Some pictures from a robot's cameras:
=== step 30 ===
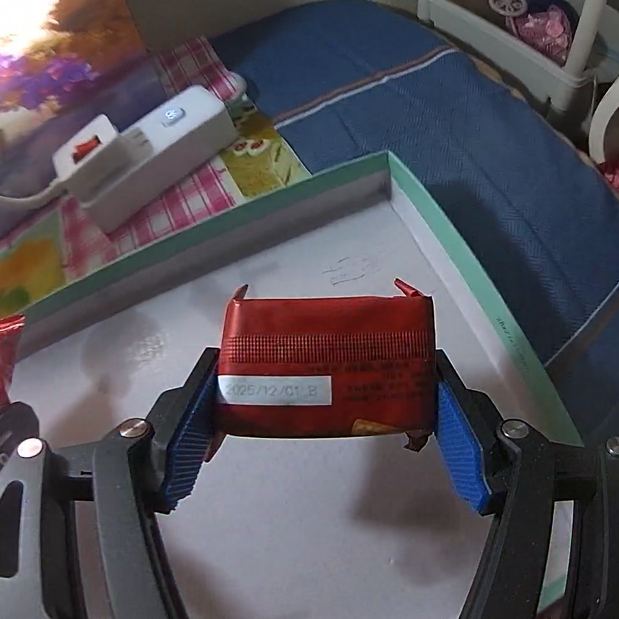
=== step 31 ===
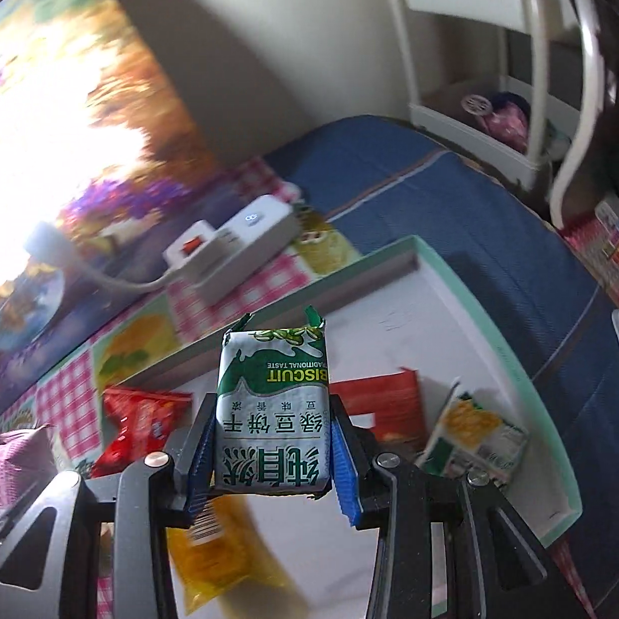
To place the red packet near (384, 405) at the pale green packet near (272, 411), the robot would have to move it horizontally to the left in the image.
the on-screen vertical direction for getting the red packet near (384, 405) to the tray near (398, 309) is up
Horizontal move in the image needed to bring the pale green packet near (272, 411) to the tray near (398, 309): right.
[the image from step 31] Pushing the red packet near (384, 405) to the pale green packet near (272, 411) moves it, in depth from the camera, closer
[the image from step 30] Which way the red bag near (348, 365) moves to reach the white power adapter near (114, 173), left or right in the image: left.
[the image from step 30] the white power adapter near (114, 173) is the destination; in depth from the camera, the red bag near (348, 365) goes farther
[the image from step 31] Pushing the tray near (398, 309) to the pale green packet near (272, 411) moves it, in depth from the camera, closer
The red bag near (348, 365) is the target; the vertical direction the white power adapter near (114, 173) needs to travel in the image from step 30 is down.
